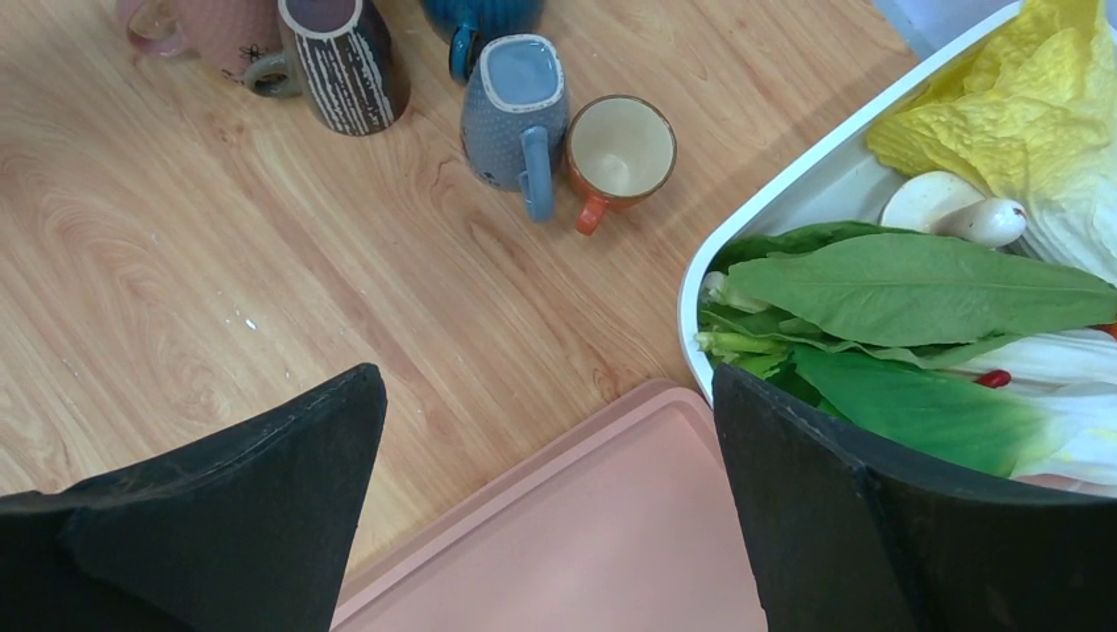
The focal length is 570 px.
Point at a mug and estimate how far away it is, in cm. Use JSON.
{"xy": [622, 152], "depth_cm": 33.2}
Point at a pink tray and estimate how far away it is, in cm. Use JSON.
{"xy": [592, 545], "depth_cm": 33.8}
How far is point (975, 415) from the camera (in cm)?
28.2
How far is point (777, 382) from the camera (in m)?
0.300
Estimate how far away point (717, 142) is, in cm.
39.6
